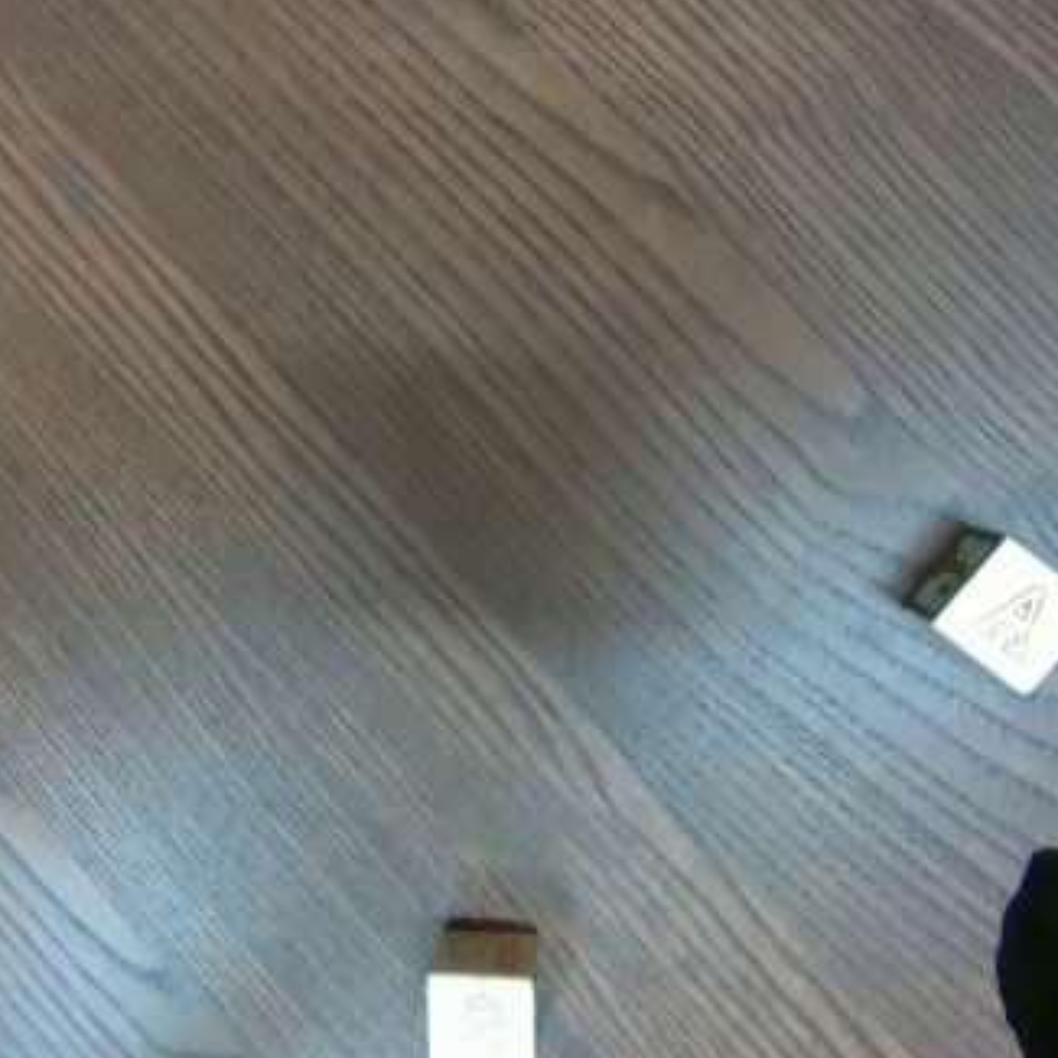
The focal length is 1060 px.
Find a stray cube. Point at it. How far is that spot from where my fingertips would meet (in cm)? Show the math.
Where the fingertips would meet: at (426, 910), depth ≈ 9.5 cm
Stray cube: at (480, 984), depth ≈ 30.1 cm
Forward = object depth − fingertip depth = 30.1 − 9.5 = 20.6 cm
Right of the fingertips ≈ 1.3 cm
Down from the fingertips ≈ 9.4 cm
Distance = √(forward² + right² + down²) = √(20.6² + 1.3² + 9.4²) = 22.7 cm
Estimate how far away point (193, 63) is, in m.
0.318
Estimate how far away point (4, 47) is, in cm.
32.7
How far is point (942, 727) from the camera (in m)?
0.302
